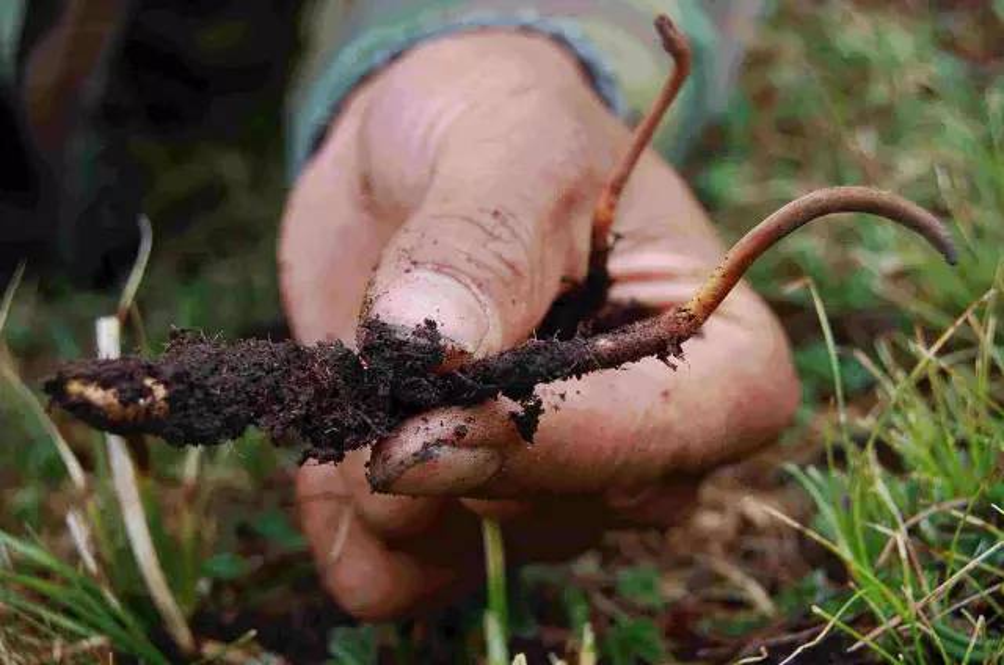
Camera-wise, the curved brown stem seen at (703, 305) or the spot at pixel (783, 526), which is closer?
=> curved brown stem seen at (703, 305)
distance from the spot at pixel (783, 526) to the curved brown stem seen at (703, 305) in inches?
=> 5.0
What is the Euclidean distance between the spot at pixel (338, 563) and the spot at pixel (469, 87) in inches?
=> 3.8
Judge whether the spot at pixel (466, 367) lies more than 5 in away from the camera. (Y/N)
=> Y
Say the depth of the spot at pixel (338, 563). Answer in inches.
=> 12.8
